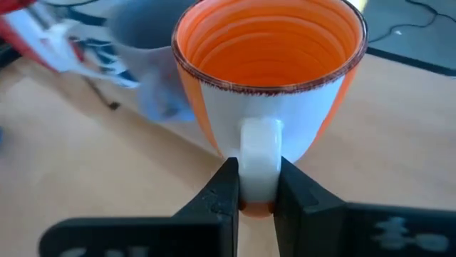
- What are the coordinates, in millimetres, of the orange mug in a camera-centered frame with axes x right, y down, z forward?
= (26, -46, 143)
- Give the 3D coordinates of the white handle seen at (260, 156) relative to the camera origin, in millimetres, with the axis convention x right, y down, z forward.
= (12, 10, 86)
